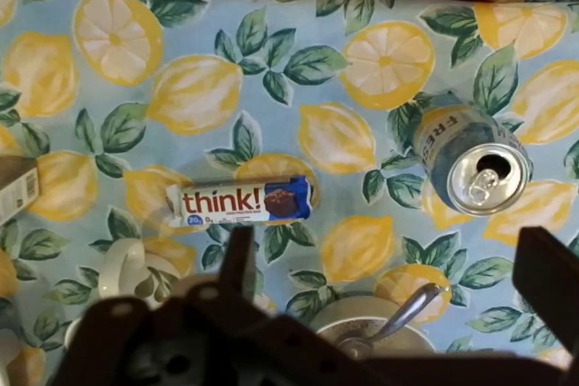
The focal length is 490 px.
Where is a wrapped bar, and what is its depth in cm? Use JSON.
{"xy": [240, 202], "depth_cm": 45.2}
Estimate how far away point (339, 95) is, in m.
0.43
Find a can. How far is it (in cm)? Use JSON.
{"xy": [462, 147], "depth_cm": 32.2}
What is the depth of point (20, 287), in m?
0.52
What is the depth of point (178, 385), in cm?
11.5
